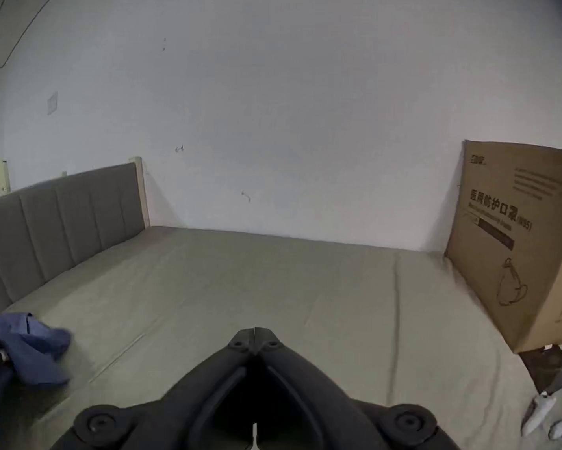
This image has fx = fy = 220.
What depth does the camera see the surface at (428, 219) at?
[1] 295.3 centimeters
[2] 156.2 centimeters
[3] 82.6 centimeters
[3]
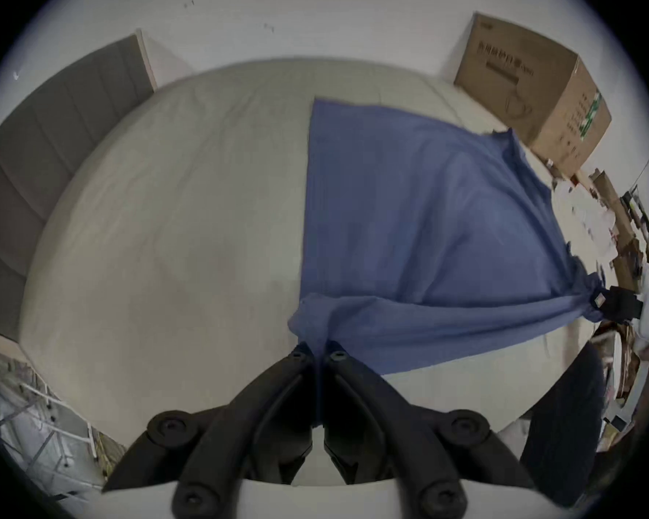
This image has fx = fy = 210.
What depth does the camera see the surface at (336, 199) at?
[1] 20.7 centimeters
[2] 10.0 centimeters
[1]
